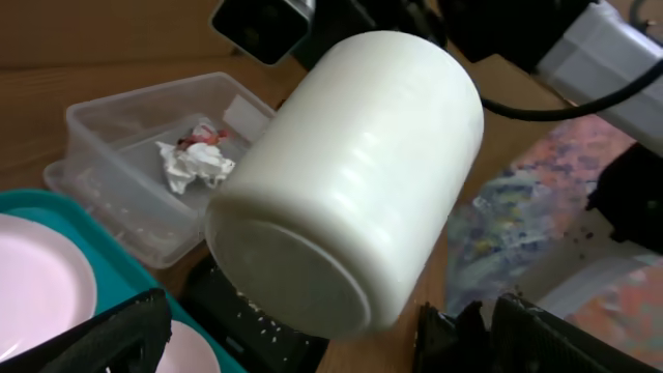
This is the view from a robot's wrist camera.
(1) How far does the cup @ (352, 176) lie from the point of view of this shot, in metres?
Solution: 0.084 metres
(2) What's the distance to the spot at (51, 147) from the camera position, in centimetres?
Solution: 42.7 centimetres
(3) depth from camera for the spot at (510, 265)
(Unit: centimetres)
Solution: 97.5 centimetres
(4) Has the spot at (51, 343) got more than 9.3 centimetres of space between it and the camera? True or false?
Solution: false
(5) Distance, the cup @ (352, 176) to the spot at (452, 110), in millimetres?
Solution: 46 millimetres
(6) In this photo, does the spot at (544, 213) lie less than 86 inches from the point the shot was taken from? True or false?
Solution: true
